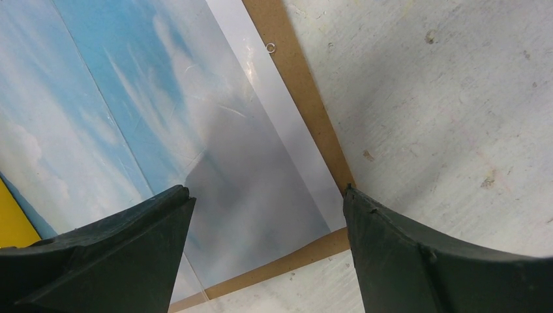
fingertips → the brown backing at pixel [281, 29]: 3 in
